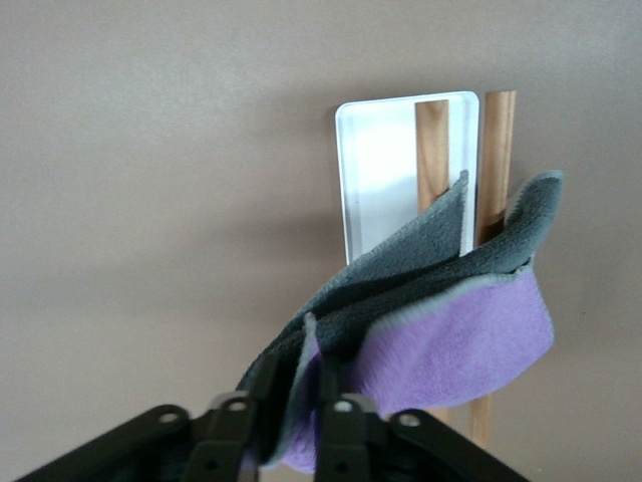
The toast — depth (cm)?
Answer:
This photo doesn't show any toast.
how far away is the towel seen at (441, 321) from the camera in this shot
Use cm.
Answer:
approx. 16.3 cm
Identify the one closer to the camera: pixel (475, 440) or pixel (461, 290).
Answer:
pixel (461, 290)
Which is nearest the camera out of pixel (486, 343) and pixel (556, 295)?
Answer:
pixel (486, 343)
